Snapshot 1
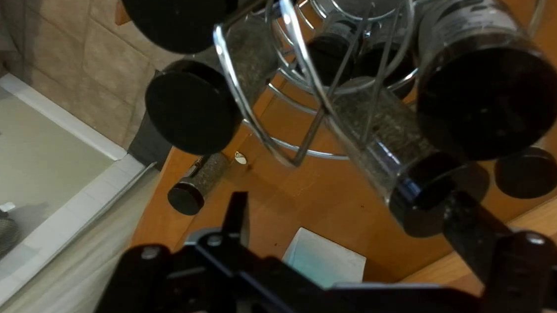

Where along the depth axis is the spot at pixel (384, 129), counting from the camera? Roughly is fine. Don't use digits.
eighteen centimetres
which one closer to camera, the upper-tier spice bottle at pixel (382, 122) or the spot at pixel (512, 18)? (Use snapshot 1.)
the spot at pixel (512, 18)
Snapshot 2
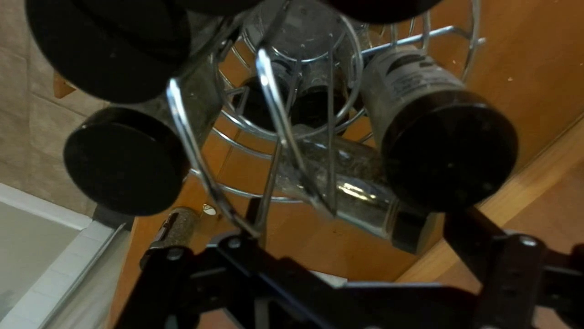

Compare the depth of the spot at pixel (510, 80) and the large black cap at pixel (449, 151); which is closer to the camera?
the large black cap at pixel (449, 151)
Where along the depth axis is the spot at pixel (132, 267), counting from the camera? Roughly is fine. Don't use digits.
fifty-four centimetres
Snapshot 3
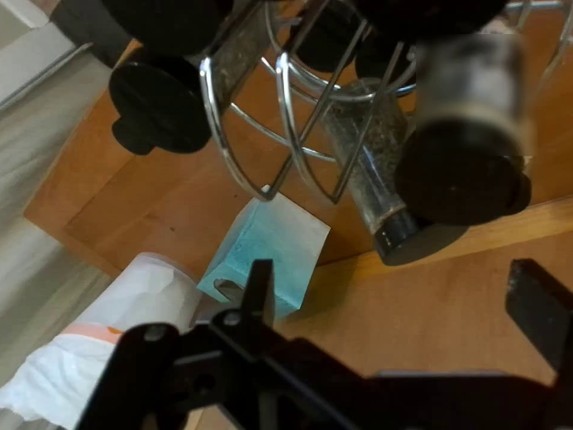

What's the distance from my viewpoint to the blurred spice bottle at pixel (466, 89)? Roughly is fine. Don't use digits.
sixteen centimetres
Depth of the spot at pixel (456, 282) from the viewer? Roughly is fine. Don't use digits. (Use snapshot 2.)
forty-one centimetres
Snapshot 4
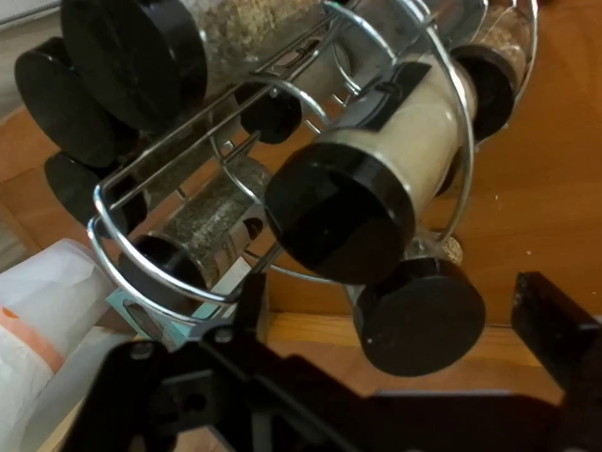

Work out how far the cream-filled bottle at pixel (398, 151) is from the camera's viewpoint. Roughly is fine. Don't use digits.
thirteen centimetres
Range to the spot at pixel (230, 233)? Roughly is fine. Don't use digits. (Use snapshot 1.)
twelve centimetres
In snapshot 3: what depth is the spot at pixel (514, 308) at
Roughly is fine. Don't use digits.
fifteen centimetres
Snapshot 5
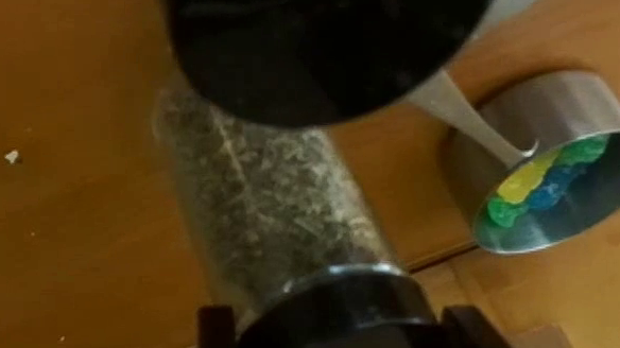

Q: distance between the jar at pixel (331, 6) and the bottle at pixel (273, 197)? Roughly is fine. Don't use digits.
seven centimetres
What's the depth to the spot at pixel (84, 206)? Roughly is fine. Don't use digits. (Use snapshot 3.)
eighty-four centimetres
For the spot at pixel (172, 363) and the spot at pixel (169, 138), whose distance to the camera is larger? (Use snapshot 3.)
the spot at pixel (169, 138)
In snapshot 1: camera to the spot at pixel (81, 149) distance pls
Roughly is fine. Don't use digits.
one hundred eighty-one centimetres
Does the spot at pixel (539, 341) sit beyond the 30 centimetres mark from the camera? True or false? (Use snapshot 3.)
false
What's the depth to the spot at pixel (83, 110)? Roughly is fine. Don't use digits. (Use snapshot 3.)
one hundred sixty-one centimetres
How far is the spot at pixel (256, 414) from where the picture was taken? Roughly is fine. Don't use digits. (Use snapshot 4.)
ten centimetres
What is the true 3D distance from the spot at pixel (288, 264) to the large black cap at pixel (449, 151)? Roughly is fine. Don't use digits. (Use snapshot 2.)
seven centimetres
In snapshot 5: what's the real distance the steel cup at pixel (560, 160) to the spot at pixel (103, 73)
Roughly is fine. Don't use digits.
fifteen centimetres
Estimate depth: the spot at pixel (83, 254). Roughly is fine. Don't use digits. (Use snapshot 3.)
one hundred three centimetres
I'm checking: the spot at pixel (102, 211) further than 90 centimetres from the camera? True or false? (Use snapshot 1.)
true
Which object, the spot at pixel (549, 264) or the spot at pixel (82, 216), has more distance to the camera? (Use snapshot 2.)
the spot at pixel (82, 216)
